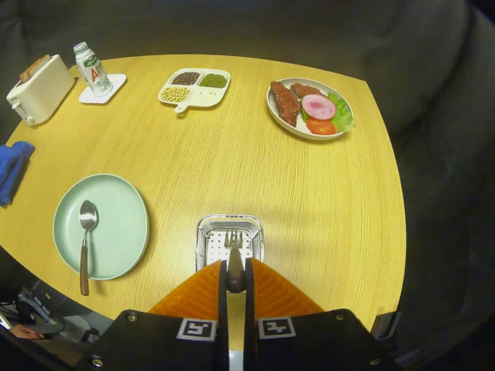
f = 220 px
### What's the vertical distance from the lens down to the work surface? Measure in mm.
326 mm

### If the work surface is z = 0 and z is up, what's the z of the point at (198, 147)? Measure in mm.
0 mm

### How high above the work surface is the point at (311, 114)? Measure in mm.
27 mm

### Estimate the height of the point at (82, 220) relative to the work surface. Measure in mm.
19 mm

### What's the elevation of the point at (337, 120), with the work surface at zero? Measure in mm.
28 mm

